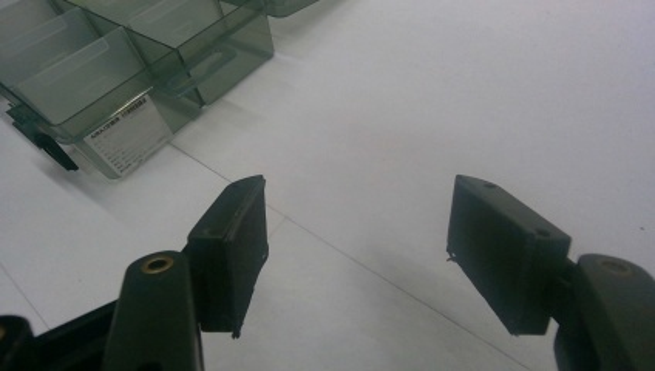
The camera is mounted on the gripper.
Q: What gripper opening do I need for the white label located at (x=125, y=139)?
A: 34 mm.
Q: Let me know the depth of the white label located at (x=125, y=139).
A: 163 mm.
